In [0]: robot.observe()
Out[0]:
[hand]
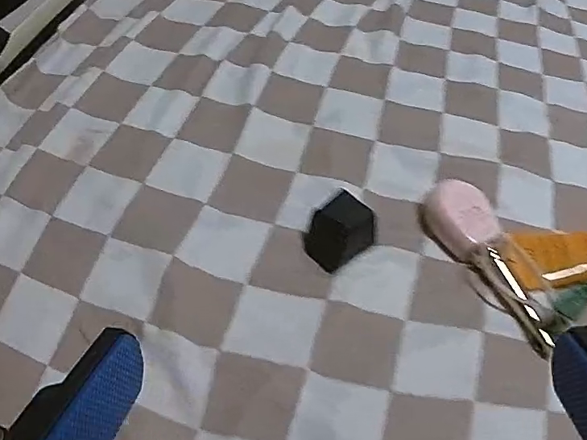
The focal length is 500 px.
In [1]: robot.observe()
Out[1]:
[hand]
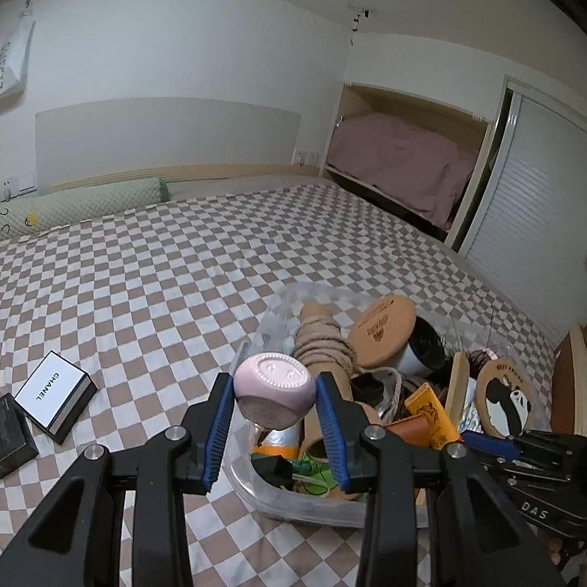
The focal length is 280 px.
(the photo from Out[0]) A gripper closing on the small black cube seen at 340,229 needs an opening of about 3.9 cm.
